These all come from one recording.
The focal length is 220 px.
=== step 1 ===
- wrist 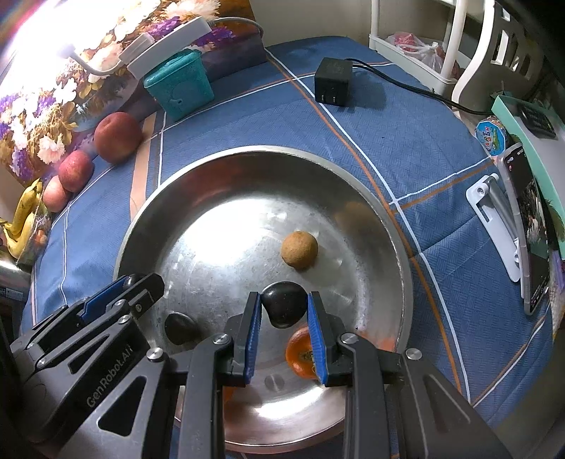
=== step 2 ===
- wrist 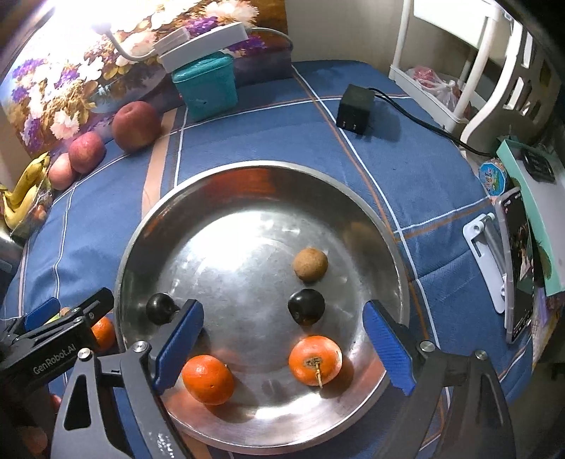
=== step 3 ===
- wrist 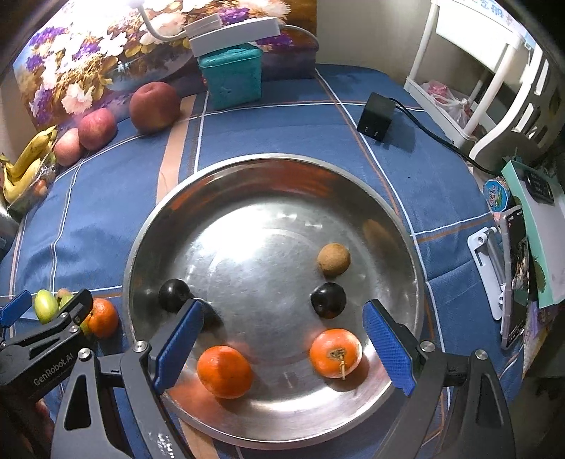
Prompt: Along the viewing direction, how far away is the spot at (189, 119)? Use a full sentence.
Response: The spot at (189, 119) has a depth from the camera of 0.243 metres.

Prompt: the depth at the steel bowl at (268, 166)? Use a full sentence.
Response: The camera sees the steel bowl at (268, 166) at a depth of 0.179 metres.

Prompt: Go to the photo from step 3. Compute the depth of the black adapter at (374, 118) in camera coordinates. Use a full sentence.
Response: The range from the camera to the black adapter at (374, 118) is 0.208 metres.

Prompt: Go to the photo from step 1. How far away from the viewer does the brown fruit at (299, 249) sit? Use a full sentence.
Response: Relative to the camera, the brown fruit at (299, 249) sits at a depth of 0.141 metres.

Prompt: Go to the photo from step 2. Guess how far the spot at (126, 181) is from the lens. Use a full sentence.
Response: The picture puts the spot at (126, 181) at a depth of 0.221 metres.

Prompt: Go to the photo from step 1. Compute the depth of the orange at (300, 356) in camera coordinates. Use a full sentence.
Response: The range from the camera to the orange at (300, 356) is 0.114 metres.

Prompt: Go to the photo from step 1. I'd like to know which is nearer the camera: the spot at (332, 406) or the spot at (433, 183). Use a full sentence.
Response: Depth-wise, of the spot at (332, 406) and the spot at (433, 183), the nearer is the spot at (332, 406).

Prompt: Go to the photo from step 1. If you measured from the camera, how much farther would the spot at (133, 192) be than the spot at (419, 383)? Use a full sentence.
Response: The difference in camera distance, the spot at (133, 192) minus the spot at (419, 383), is 0.156 metres.

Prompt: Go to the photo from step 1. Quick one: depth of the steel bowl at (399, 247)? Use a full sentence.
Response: Relative to the camera, the steel bowl at (399, 247) sits at a depth of 0.121 metres.

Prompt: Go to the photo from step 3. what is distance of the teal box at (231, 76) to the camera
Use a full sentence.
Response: The teal box at (231, 76) lies at roughly 0.209 metres from the camera.

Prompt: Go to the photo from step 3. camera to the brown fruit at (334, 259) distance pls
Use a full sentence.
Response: The estimated depth of the brown fruit at (334, 259) from the camera is 0.154 metres.

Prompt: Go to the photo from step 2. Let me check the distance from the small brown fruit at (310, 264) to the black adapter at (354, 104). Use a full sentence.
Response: Between the small brown fruit at (310, 264) and the black adapter at (354, 104), the distance is 0.186 metres.

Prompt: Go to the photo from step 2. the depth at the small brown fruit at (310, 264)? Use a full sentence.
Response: The distance between the lens and the small brown fruit at (310, 264) is 0.151 metres.

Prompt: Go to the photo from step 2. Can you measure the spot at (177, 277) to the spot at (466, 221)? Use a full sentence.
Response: The spot at (466, 221) lies at a distance from the spot at (177, 277) of about 0.306 metres.

